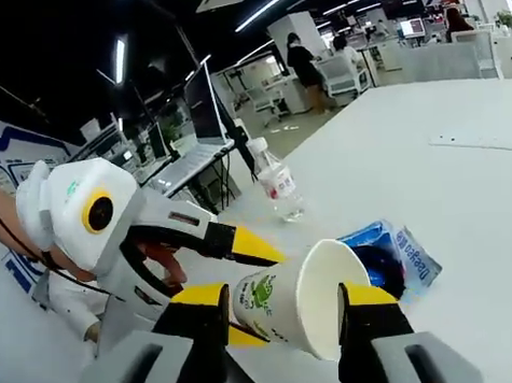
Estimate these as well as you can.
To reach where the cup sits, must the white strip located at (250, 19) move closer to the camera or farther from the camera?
closer
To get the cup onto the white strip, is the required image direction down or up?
up
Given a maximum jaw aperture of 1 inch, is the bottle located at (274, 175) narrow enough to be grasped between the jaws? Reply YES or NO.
NO
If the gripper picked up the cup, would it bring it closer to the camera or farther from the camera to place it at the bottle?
farther
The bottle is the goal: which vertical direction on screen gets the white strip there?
down
